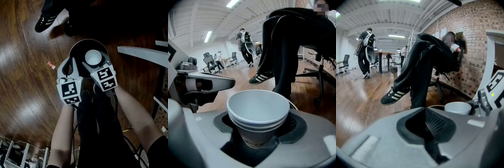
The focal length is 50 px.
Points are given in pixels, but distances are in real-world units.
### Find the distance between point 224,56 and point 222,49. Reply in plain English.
Around 2.0 feet, point to point.

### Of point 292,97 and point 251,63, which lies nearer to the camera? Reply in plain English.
It looks like point 292,97 is nearer.

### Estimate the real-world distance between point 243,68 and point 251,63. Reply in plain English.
Looks like 1.0 feet.

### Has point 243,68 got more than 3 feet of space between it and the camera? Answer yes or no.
yes

